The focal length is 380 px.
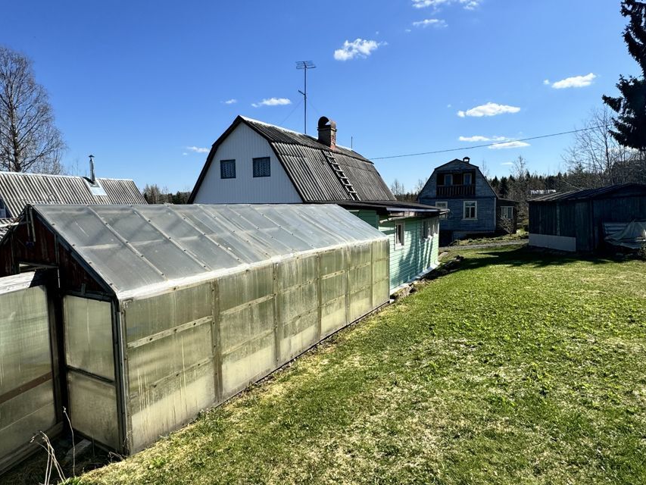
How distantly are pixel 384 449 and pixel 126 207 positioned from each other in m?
5.61

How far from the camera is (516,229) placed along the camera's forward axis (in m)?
38.4

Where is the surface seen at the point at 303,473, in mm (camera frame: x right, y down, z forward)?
(-237, 2740, 4535)

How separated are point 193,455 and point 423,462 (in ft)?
9.48

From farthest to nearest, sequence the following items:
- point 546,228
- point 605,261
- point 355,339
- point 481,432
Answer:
point 546,228 > point 605,261 > point 355,339 > point 481,432

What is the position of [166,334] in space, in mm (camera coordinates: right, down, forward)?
(-2144, 1255, 5166)

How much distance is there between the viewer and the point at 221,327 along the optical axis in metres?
6.10

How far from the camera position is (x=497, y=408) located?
577 centimetres

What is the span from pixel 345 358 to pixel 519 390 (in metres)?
3.25

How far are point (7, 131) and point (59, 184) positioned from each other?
7513mm

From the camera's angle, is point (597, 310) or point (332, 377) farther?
point (597, 310)

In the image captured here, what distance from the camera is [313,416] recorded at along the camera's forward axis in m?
5.76

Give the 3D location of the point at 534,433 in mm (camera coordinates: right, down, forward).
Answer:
(2794, 2531, 5126)

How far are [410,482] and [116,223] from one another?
17.9 feet

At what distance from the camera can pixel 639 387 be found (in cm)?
624

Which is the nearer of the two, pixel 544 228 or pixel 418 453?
pixel 418 453

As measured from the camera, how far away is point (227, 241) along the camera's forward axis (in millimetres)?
7299

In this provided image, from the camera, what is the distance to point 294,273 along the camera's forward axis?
8035 mm

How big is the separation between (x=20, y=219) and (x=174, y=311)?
2831 millimetres

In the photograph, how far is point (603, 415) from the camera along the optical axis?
5470 millimetres

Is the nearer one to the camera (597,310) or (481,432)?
(481,432)

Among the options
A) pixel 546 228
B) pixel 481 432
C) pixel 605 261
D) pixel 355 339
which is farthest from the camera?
pixel 546 228

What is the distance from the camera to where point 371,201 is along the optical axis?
19.7 m
